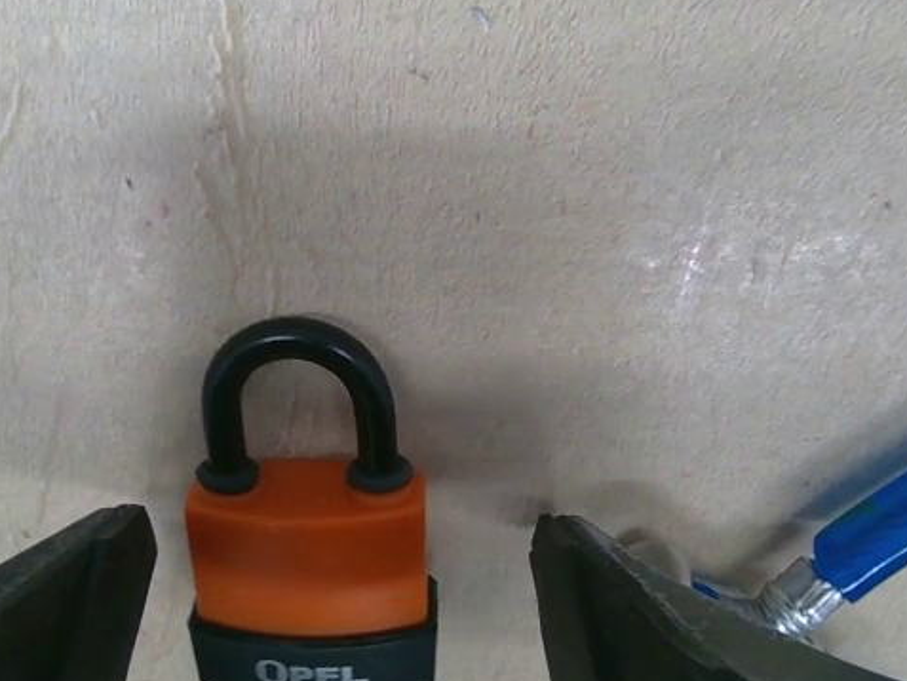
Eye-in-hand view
how much left or right till im lined up with the orange padlock
Left: 0.5 centimeters
